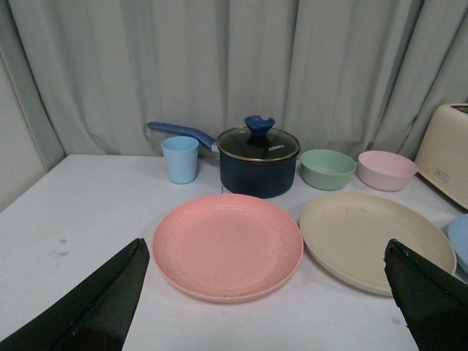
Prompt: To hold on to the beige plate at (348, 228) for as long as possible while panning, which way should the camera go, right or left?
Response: Right

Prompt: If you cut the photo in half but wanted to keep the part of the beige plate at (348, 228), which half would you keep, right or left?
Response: Right

